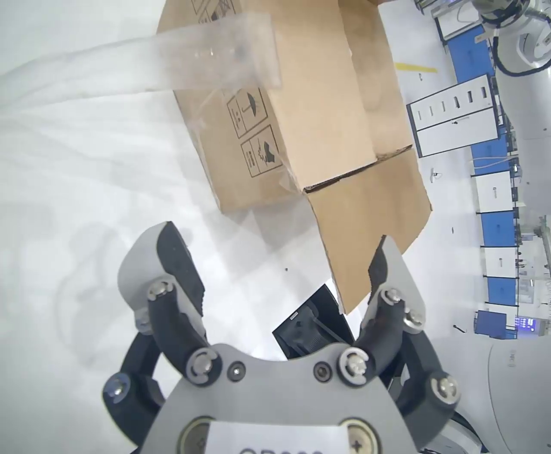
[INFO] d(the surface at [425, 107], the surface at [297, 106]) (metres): 3.30
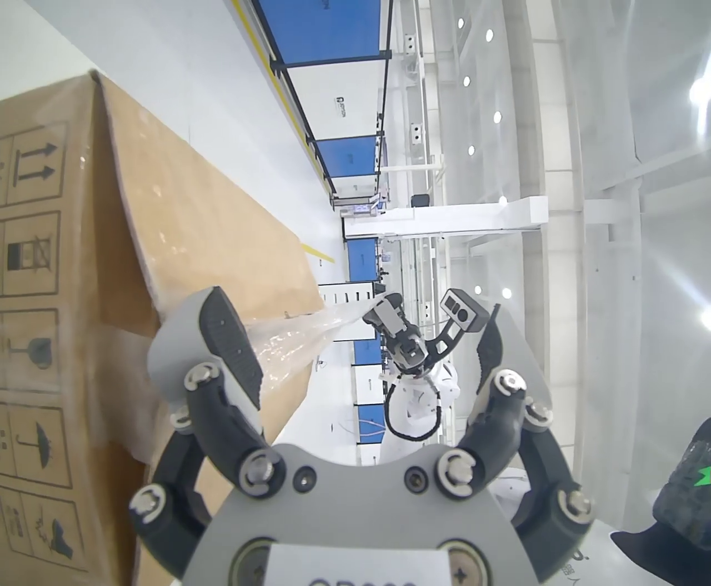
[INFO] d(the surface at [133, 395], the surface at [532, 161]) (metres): 8.03
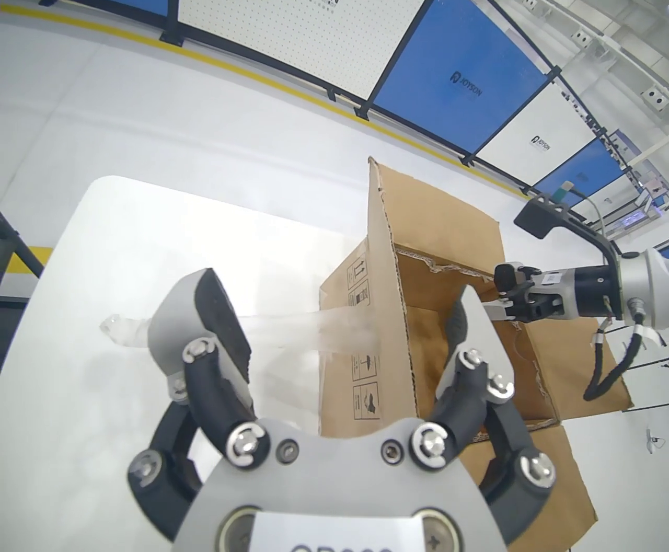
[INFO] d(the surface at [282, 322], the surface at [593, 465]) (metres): 2.61
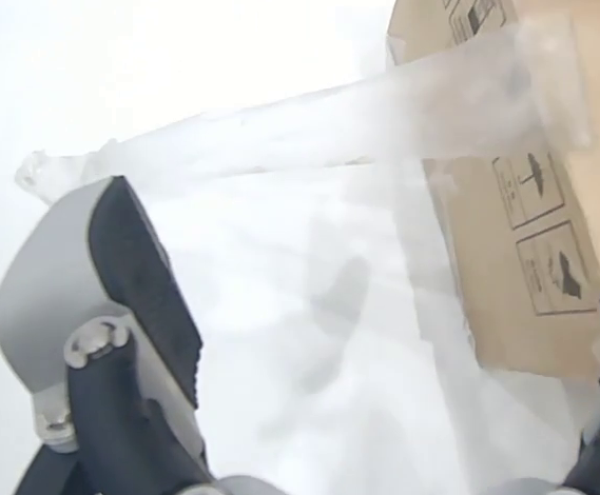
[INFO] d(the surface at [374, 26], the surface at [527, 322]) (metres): 0.24
